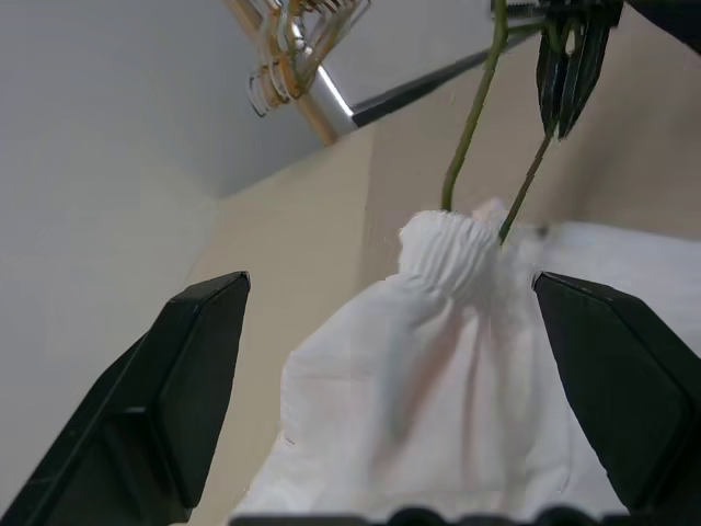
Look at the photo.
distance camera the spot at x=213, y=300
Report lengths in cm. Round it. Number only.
8
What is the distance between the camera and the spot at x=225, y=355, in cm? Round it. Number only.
9
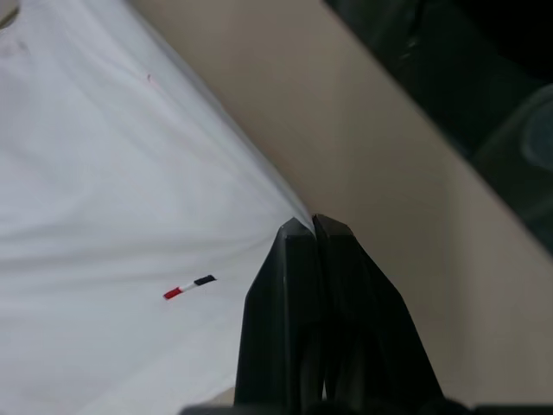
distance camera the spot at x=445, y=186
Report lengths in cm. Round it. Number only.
14
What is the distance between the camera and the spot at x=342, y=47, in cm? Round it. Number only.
17
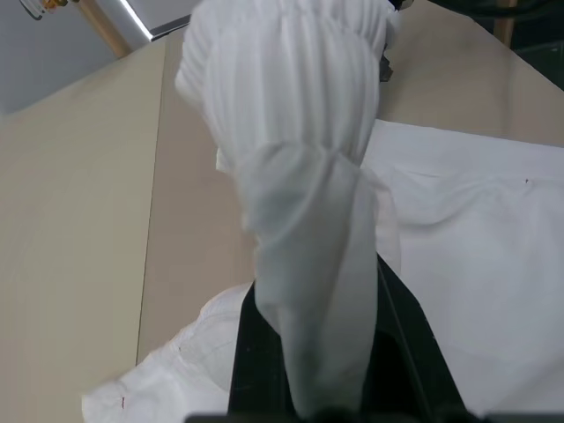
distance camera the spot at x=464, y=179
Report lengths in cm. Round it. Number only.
24
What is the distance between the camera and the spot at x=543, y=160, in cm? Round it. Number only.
22
